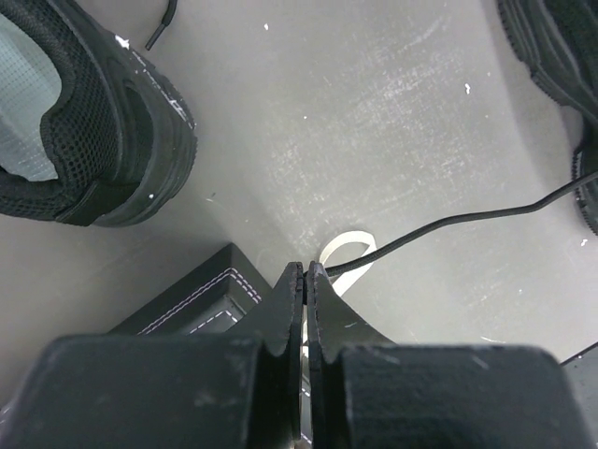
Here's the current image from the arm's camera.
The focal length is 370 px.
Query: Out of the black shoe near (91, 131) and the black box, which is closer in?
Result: The black shoe is in front.
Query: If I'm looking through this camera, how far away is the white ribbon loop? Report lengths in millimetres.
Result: Around 274 mm.
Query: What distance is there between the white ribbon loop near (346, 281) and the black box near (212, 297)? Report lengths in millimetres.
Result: Around 114 mm.
